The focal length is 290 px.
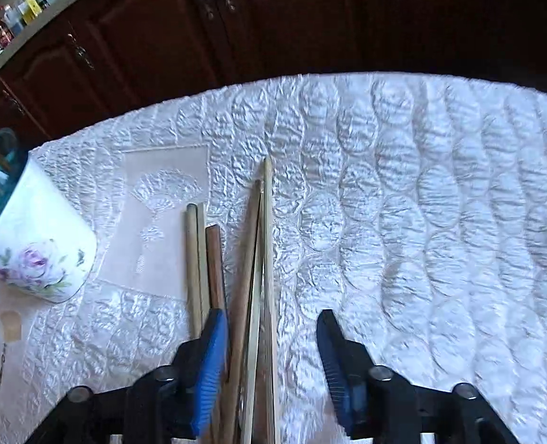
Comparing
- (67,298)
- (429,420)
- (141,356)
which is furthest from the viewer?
(67,298)

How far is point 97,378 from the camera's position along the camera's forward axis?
175mm

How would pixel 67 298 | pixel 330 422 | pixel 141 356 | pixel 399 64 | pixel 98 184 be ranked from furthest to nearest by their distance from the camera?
1. pixel 399 64
2. pixel 98 184
3. pixel 67 298
4. pixel 141 356
5. pixel 330 422

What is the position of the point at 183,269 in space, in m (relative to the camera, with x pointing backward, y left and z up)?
(-0.211, 0.068, -0.036)

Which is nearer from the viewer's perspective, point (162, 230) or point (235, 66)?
point (162, 230)

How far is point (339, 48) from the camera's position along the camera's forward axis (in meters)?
0.653

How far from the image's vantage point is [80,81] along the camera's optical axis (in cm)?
69.8

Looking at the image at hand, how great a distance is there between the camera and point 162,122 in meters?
0.249

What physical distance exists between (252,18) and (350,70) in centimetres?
29.6

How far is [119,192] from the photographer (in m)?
0.268

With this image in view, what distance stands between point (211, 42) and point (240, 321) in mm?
731

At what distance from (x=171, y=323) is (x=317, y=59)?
733 millimetres

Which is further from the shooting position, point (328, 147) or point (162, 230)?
point (162, 230)

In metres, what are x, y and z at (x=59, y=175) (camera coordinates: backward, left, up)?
(-0.293, 0.266, 0.064)

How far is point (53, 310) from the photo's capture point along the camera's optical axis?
22.5cm

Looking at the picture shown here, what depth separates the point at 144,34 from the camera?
610mm

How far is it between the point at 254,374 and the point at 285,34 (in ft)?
2.433

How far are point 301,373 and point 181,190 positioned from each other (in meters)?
0.179

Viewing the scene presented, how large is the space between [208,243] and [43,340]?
203 millimetres

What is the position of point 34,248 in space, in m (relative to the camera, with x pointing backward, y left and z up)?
(-0.176, 0.190, -0.017)

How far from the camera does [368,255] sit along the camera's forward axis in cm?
18.4

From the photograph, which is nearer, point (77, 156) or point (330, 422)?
point (330, 422)

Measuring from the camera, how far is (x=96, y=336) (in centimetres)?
19.5
